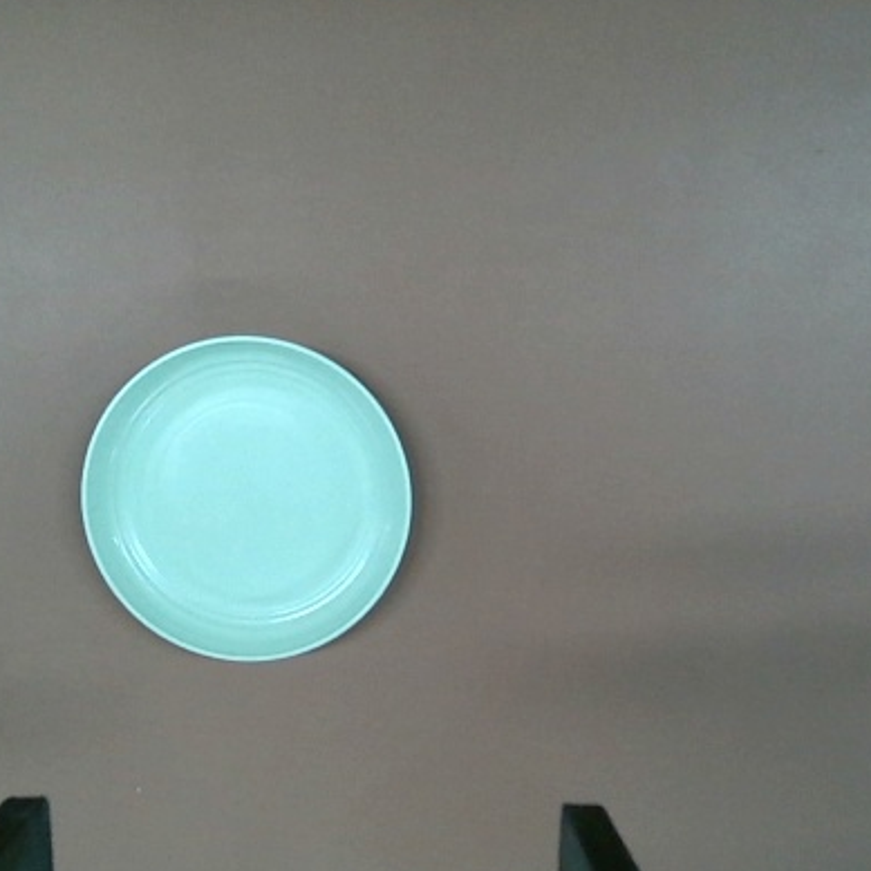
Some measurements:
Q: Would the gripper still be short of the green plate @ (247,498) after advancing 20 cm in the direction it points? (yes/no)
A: Yes
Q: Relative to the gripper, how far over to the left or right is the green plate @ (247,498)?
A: Left: 6.2 cm
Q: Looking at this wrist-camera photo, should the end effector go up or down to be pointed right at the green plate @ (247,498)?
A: Up
